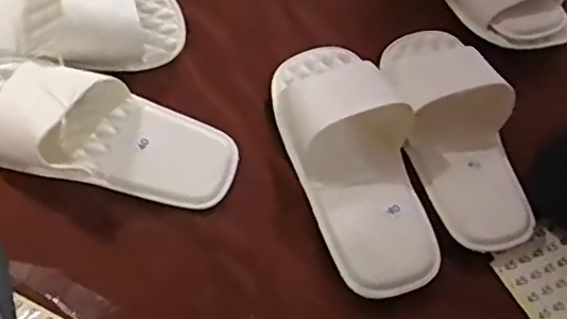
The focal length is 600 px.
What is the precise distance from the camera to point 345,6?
0.63 metres

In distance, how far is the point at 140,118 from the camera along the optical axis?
19.86 inches

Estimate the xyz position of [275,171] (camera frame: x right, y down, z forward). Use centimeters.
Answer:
(-0.7, 1.0, 49.1)

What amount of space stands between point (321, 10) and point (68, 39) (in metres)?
0.25

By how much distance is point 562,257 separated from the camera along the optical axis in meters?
0.47

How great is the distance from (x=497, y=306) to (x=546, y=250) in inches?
2.71

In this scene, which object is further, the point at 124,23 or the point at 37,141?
the point at 124,23

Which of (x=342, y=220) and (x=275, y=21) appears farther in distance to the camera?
(x=275, y=21)

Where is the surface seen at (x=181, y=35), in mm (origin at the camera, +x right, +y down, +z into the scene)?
(-97, -117, 566)

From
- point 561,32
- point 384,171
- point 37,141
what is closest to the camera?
point 37,141

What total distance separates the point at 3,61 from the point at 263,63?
0.745 feet

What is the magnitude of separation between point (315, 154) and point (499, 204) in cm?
15.5

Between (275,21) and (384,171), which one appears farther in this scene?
(275,21)

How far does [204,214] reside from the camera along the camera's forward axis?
0.47 metres

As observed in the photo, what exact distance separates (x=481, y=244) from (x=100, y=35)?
37.0 cm

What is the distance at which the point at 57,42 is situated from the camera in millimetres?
527

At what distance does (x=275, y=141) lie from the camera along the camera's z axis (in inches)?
20.23

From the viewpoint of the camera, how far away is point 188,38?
22.43 inches

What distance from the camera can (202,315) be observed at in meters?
0.43

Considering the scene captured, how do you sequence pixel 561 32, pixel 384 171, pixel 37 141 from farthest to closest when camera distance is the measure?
1. pixel 561 32
2. pixel 384 171
3. pixel 37 141

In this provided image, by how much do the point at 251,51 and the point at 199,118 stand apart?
9.4cm

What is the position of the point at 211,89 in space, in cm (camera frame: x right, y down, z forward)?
(-6.4, -6.2, 53.7)

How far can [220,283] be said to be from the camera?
1.422 feet
